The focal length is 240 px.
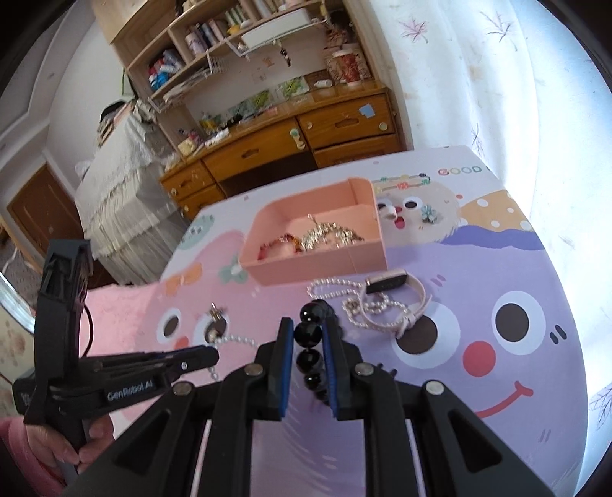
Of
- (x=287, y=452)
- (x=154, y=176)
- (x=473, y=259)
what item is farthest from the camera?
(x=154, y=176)

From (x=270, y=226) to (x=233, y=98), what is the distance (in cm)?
128.8

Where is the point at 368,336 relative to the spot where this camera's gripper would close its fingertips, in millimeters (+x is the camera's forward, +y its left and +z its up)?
(82, -57, -33)

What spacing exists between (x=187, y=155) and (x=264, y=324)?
1.176 meters

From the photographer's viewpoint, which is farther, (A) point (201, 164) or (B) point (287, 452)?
(A) point (201, 164)

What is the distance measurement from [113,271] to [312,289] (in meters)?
2.546

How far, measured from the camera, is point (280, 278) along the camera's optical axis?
0.287 m

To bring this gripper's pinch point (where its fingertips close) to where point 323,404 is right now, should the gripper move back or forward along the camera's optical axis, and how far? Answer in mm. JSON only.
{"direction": "forward", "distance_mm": 54}

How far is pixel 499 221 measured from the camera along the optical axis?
221 mm

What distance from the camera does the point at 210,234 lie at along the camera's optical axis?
0.467m

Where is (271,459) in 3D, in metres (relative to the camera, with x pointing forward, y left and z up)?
(0.160, 0.033, -0.183)

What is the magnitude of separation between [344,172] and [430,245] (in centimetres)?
24.5

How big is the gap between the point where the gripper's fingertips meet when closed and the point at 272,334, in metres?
0.138

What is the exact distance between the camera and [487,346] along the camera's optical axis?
0.152 m

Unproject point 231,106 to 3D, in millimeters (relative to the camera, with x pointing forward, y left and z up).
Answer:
(1173, 478, 984)

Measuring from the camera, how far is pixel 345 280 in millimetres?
261

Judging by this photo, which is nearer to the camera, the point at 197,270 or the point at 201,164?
the point at 197,270

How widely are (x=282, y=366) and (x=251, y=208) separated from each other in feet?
1.390

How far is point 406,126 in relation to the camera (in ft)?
1.873

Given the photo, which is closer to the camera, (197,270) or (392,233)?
(392,233)

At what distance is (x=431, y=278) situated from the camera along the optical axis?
0.221 meters

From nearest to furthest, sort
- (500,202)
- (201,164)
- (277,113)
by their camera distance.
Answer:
1. (500,202)
2. (277,113)
3. (201,164)

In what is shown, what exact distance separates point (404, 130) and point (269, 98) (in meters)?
0.926

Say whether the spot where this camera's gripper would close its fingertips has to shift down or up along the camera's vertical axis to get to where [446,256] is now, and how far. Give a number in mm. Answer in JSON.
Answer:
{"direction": "up", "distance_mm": 44}

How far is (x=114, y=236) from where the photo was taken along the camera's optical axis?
4.287 feet

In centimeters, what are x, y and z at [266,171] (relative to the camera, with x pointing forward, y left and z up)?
(103.3, 19.5, 43.6)

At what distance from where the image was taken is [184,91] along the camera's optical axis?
0.819 meters
